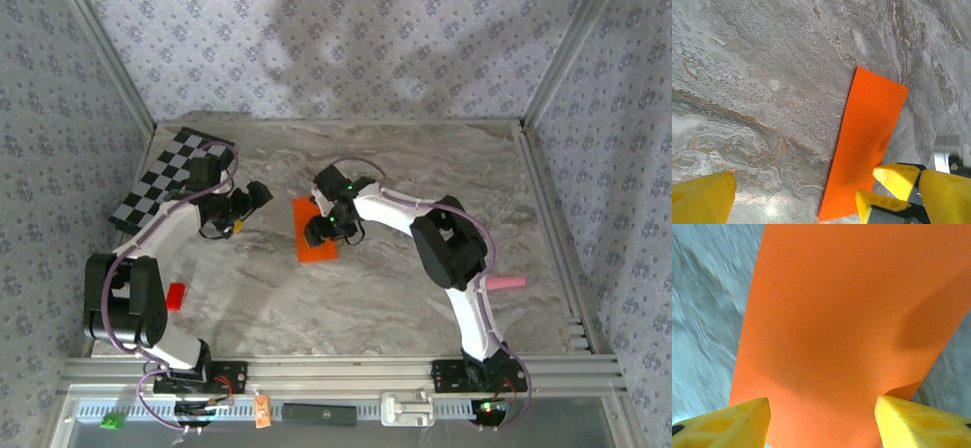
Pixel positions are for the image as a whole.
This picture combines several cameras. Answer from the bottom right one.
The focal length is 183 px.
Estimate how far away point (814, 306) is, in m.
0.091
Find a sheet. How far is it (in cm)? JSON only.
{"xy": [849, 317], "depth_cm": 8.7}
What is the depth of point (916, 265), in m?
0.074
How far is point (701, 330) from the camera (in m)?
0.130
